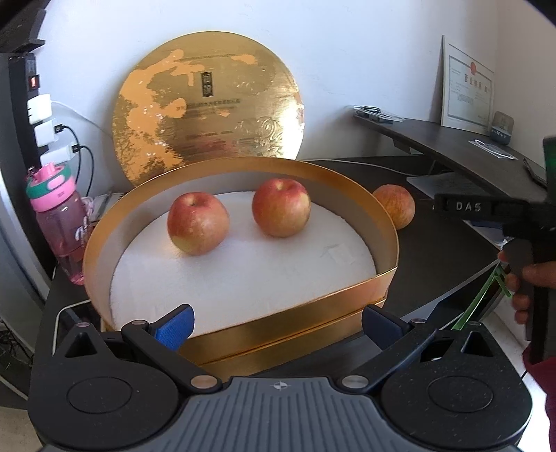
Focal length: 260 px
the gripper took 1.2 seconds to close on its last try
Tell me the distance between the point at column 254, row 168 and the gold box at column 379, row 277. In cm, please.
29.9 centimeters
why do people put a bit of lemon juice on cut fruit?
the acid in it slows down the browning.
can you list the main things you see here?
apples, gold container, round gold lid, pink bottle, black gripper
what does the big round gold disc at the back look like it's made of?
shiny metal
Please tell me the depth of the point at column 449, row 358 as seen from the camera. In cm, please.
6.1 centimeters or so.
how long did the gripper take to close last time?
1.2 seconds
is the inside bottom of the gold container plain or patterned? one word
plain
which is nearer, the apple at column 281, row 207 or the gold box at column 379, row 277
the gold box
